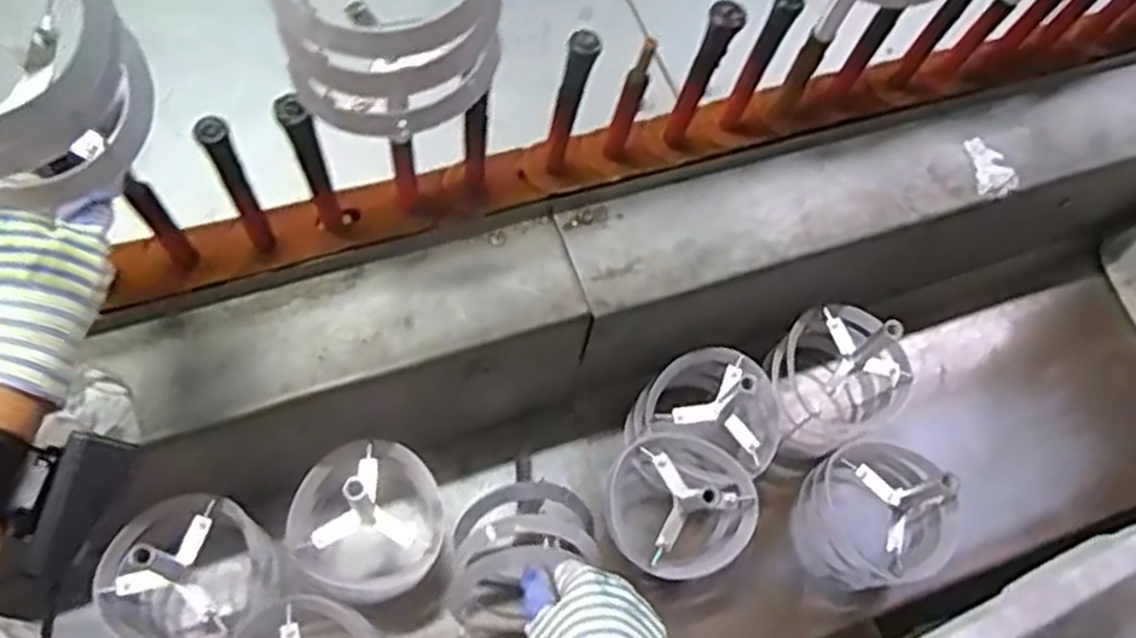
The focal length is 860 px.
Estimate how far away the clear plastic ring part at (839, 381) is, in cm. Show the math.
Edge pixels: (823, 304), (823, 455)
Actual span ≈ 13.4 cm
Apparent span = 455 − 304 = 151 px
Distance = focal length × actual span ÷ apparent span = 860 × 13.4 ÷ 151 = 76.3 cm
